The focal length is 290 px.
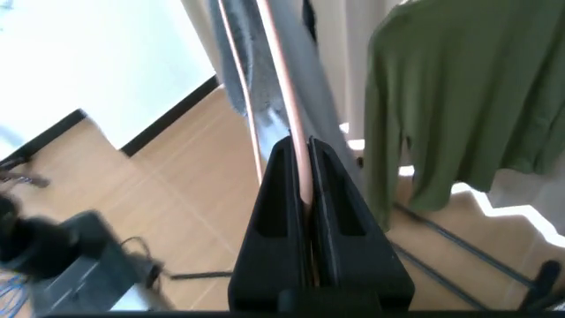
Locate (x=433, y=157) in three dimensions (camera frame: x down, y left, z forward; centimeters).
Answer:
(-0.5, -35.4, 64.8)

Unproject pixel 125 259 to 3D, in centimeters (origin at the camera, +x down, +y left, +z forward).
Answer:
(16.4, 25.3, 47.1)

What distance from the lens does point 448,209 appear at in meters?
1.063

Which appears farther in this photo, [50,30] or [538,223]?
[50,30]

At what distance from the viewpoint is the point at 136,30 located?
1.639 m

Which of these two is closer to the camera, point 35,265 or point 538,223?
point 35,265

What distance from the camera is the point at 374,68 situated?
0.504m

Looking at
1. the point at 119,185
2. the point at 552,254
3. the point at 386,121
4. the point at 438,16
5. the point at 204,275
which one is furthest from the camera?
the point at 119,185

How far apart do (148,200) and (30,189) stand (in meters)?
1.031

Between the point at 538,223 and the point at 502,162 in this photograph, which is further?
the point at 538,223

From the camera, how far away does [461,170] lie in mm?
675

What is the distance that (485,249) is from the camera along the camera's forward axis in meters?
0.961

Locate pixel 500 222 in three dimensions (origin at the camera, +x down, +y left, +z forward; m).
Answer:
(0.218, -0.778, 0.992)

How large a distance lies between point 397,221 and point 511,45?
801 mm

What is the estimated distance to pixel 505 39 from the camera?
1.348 feet

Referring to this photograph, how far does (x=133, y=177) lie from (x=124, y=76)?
2.039ft

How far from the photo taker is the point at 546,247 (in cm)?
91.9

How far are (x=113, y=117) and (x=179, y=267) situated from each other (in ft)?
3.553

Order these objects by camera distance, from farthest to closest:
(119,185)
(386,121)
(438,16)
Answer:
(119,185) > (386,121) > (438,16)

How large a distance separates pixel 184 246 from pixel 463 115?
1265mm

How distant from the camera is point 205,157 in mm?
1659

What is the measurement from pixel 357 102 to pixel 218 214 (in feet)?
2.789

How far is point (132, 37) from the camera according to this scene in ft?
5.420
